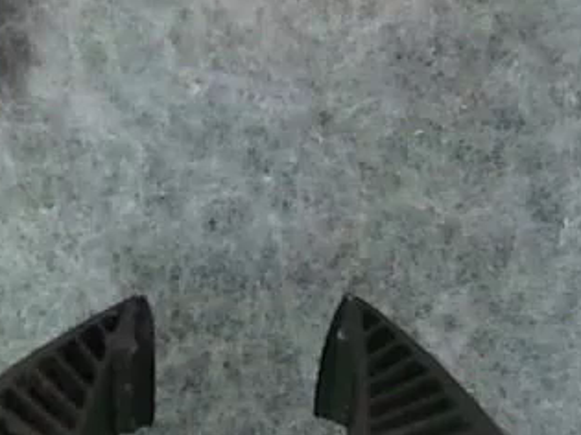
How far is the spot at pixel (174, 316) from me, looking through this camera? Tell me briefly.
Answer:
About 13.6 cm from the camera.
Need depth of the spot at pixel (272, 242) from the camera. Tell me briefly.
Answer:
About 14.1 cm from the camera.
What distance separates the spot at pixel (498, 218) from the camera? Tell me briefly.
Answer:
15.1 cm from the camera.
Under 9 cm from the camera, the spot at pixel (47, 70)?
Answer:
nope
